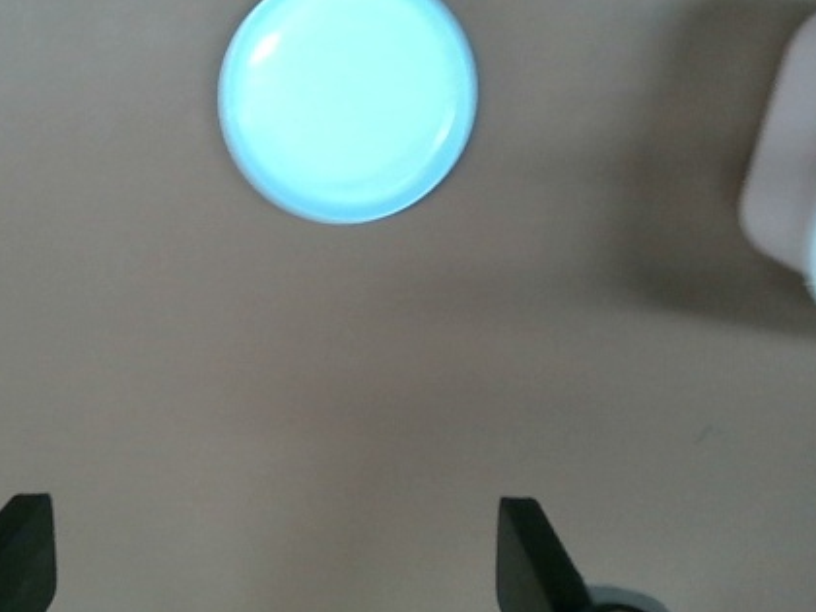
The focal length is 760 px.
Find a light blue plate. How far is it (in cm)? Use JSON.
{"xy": [348, 70], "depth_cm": 56.1}
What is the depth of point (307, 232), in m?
0.597
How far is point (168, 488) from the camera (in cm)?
65.0
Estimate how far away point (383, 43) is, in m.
0.557
